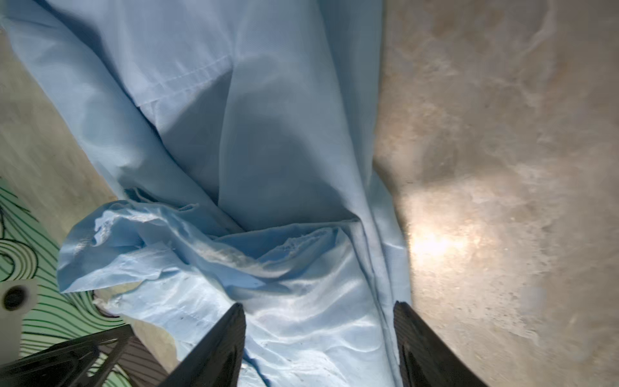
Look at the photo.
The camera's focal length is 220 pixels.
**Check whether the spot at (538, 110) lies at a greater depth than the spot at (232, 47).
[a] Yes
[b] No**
b

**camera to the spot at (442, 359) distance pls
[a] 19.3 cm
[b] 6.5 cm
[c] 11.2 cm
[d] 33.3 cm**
b

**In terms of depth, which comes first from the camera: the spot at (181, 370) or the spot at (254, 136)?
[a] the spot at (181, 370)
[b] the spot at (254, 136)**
a

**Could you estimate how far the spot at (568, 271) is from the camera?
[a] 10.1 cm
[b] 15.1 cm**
a

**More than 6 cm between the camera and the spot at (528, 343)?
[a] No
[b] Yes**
b

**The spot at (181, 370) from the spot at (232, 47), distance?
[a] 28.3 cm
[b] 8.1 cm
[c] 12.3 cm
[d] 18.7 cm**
c

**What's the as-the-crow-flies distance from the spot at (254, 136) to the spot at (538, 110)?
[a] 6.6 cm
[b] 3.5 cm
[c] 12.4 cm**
c

